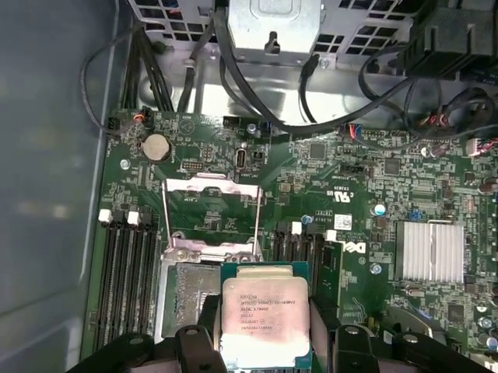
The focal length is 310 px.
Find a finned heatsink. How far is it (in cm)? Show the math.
Position in the image: (429, 250)
Edge pixels: (396, 250), (463, 254)
Size in pixels = sqrt((463 - 396)^2 + (254 - 250)^2) = 67 px
Physical size: about 4.6 cm
Depth = focal length * physical size / size in pixels = 310 * 4.6 / 67 = 21.3 cm
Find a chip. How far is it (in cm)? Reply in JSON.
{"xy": [317, 149], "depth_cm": 23.7}
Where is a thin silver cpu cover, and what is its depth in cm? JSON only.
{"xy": [265, 310], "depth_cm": 15.3}
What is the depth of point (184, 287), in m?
0.222
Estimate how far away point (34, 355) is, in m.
0.180
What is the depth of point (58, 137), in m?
0.182
